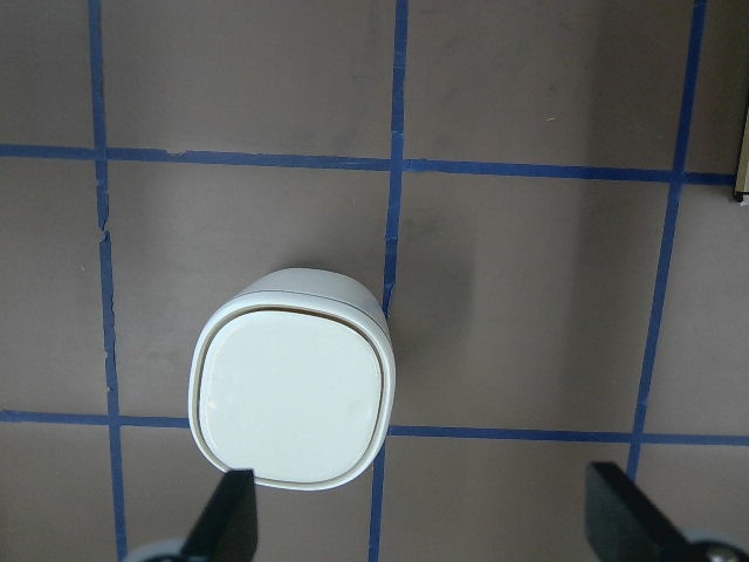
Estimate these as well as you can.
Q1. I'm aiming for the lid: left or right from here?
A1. left

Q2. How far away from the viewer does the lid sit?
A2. ~34.3 cm

